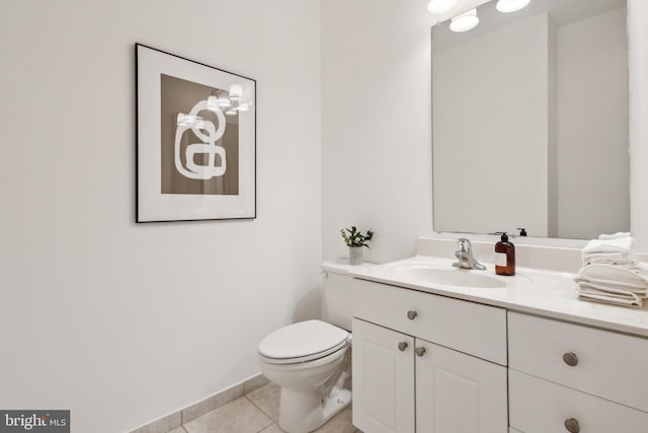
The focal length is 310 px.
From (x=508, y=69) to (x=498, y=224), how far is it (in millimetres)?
705

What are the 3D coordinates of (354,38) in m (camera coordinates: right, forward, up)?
(0.20, 2.04, 1.16)

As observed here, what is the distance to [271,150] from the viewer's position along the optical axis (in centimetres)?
199

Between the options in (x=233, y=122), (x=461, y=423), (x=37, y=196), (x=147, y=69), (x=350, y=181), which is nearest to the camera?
(x=461, y=423)

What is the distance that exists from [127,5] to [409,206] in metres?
1.69

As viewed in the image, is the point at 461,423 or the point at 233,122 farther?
the point at 233,122

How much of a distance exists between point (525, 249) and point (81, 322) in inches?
75.9

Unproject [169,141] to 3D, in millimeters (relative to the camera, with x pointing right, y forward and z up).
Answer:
(-756, 1532, 367)

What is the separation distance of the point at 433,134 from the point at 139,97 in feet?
4.78

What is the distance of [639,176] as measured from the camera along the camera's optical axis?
1112mm

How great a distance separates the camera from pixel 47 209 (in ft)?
4.09

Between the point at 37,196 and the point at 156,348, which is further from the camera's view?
the point at 156,348

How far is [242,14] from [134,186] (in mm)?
1179

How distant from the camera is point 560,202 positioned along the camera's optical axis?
1286 millimetres

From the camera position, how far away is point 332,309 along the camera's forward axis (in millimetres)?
1899

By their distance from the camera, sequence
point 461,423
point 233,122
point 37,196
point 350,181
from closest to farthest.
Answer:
point 461,423 → point 37,196 → point 233,122 → point 350,181

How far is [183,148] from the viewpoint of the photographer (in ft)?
5.17

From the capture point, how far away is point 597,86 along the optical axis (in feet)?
3.92

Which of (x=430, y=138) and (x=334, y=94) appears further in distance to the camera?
(x=334, y=94)

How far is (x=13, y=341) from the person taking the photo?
3.89ft

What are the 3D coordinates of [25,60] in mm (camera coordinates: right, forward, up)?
(-1144, 1200, 598)

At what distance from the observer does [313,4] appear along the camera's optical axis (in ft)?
7.34

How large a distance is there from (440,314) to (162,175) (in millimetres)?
1369
